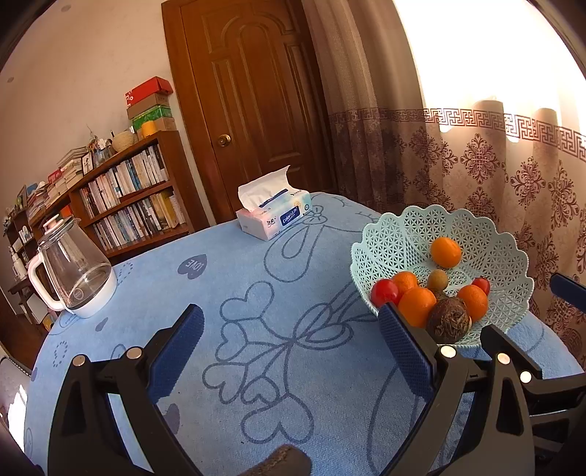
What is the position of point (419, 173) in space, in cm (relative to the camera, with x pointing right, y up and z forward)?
(53.1, 28.1, 78.9)

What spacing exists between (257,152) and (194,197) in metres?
0.449

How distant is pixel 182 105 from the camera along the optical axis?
1023mm

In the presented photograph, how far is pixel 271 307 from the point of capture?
0.878 feet

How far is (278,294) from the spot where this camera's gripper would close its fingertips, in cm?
15.7

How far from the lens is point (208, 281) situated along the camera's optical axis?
336 mm

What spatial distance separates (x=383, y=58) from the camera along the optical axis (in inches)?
23.55

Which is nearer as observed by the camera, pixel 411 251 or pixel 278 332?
pixel 278 332

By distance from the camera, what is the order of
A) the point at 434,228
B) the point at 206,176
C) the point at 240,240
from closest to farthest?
the point at 434,228, the point at 240,240, the point at 206,176

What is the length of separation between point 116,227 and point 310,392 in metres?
1.495

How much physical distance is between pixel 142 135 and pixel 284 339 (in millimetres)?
1195

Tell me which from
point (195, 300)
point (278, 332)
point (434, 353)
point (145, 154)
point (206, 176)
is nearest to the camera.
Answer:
point (434, 353)

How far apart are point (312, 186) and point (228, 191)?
506mm

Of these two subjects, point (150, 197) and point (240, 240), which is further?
point (150, 197)

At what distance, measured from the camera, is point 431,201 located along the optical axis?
0.689 meters

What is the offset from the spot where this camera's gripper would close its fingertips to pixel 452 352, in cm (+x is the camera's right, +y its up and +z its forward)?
(6.2, -0.7, -6.9)

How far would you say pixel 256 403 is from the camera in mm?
164

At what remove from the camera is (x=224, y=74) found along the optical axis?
3.196 ft

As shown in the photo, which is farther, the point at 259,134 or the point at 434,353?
the point at 259,134

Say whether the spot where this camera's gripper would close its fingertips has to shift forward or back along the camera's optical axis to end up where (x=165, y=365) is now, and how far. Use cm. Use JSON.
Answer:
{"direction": "back", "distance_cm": 6.4}

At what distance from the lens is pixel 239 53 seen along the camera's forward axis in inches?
36.16

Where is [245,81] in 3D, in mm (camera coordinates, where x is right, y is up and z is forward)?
(-250, 893, 1012)

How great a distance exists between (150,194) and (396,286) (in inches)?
48.45

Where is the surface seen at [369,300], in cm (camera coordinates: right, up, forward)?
(7.4, -5.5, 19.9)

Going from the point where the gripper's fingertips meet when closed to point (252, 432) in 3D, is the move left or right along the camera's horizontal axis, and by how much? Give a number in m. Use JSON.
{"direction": "left", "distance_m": 0.032}

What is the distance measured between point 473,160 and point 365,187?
1.705 ft

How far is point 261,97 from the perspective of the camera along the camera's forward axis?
1.068 meters
